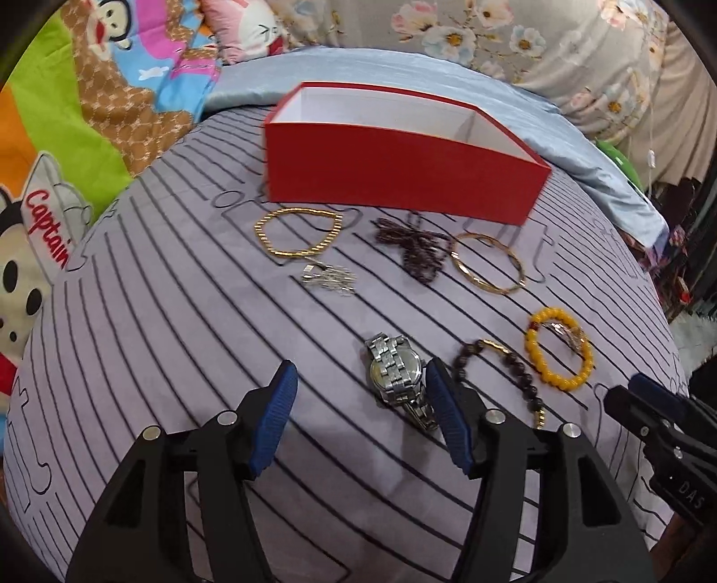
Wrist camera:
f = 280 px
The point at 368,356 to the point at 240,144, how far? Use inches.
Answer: 10.9
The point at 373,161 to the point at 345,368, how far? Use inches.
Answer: 5.3
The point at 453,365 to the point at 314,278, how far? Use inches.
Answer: 3.6
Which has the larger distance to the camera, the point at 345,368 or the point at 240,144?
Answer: point at 240,144
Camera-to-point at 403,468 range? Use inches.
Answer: 4.0
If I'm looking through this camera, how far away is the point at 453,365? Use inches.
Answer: 5.3
